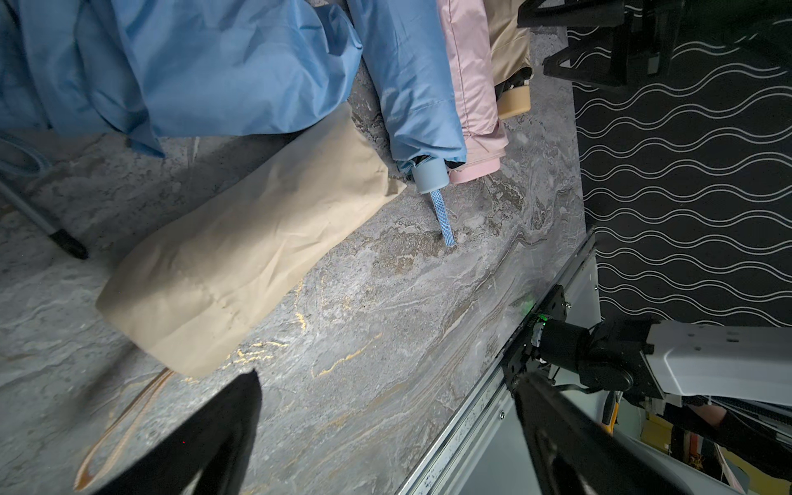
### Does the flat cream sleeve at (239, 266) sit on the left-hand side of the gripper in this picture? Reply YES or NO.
YES

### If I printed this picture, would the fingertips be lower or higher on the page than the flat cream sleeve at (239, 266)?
lower

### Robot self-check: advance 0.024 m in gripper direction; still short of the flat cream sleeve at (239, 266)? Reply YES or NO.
YES

